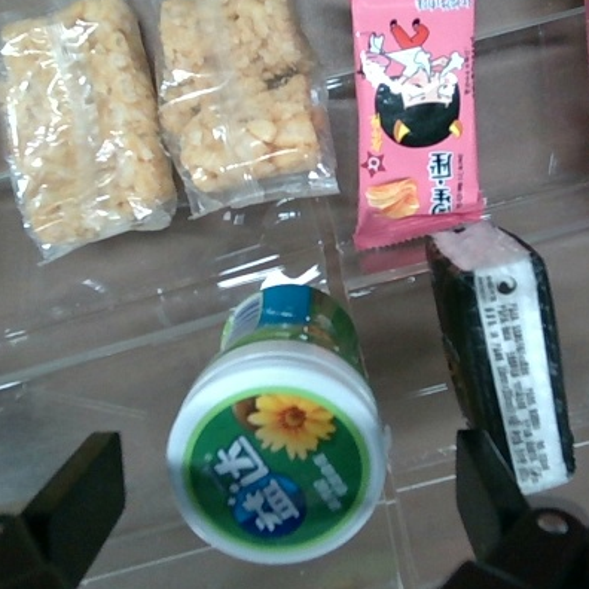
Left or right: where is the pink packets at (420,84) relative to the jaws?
right

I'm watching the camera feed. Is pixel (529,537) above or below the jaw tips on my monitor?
below

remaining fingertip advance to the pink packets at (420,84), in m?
about 0.084 meters

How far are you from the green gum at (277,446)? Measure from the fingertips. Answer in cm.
about 1.8 centimeters

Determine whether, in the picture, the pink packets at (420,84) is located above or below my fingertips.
above

